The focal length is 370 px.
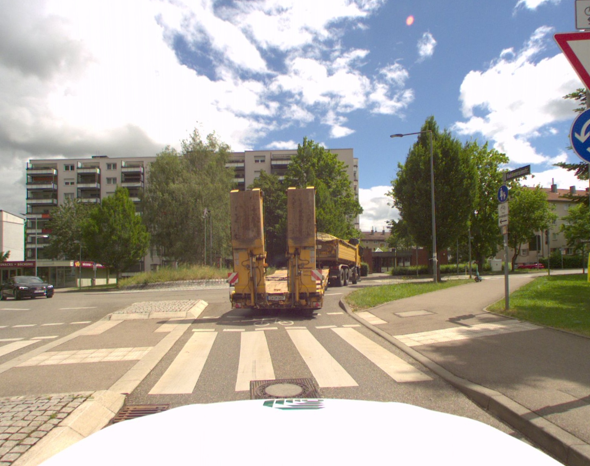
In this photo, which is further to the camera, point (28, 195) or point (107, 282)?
point (28, 195)

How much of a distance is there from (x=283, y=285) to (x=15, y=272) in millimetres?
52393

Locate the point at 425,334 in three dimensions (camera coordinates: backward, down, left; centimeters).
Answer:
(-705, 193, -249)

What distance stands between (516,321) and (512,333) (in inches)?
43.5

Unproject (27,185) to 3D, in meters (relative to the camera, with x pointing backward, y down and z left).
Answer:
(-69.15, -8.56, 49.74)

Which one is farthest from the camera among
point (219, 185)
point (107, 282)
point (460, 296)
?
point (107, 282)

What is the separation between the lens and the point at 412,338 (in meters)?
6.86

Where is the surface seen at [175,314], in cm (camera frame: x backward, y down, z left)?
(-1014, 224, 330)

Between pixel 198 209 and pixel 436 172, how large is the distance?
103 ft

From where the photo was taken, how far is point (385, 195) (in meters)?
49.3

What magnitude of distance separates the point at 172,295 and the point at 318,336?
1206 centimetres

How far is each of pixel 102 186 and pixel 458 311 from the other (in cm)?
7449

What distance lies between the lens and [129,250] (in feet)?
124

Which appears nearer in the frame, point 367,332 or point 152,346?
point 152,346

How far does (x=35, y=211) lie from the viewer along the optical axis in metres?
71.5

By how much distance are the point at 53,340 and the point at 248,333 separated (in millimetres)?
3971

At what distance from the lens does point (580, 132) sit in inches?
150

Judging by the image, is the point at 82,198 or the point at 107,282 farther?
the point at 82,198

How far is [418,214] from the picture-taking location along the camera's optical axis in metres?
22.1

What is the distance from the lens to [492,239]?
4522 cm

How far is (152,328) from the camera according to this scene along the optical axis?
8505 millimetres

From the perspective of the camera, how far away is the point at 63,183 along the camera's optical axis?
234 feet

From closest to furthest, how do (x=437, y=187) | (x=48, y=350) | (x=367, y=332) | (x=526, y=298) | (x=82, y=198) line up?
(x=48, y=350), (x=367, y=332), (x=526, y=298), (x=437, y=187), (x=82, y=198)
